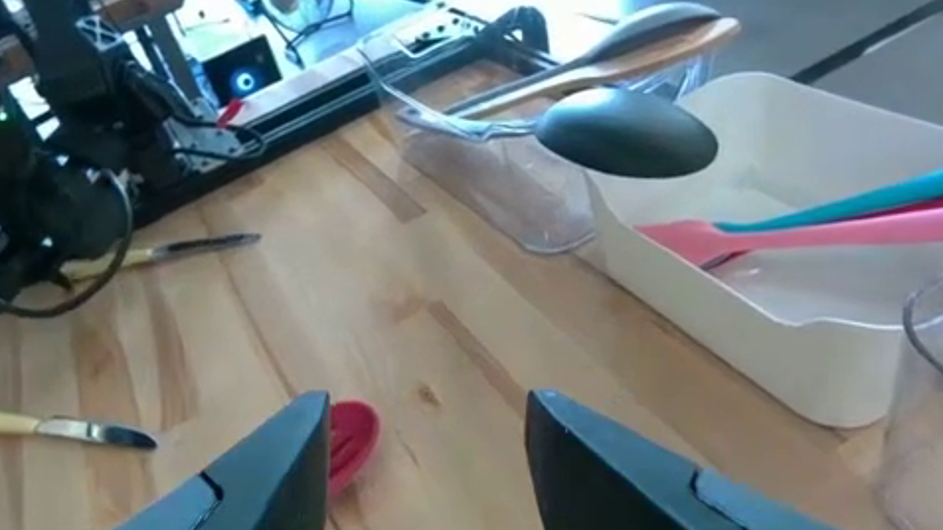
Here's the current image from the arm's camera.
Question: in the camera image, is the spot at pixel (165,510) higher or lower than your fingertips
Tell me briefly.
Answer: In the camera image, the spot at pixel (165,510) appears lower than the fingertips.

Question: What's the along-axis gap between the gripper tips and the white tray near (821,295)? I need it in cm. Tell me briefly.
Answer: 24.3 cm forward.

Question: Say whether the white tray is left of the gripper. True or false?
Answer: false

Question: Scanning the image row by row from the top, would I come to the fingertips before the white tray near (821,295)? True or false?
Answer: False.

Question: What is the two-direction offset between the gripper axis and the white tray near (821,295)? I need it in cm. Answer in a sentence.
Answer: It's 23.6 cm right and 6.0 cm down.

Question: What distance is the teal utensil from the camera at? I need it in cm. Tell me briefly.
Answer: Depth: 31.4 cm.

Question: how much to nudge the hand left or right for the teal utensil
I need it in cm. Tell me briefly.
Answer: Something like 23.7 cm right.

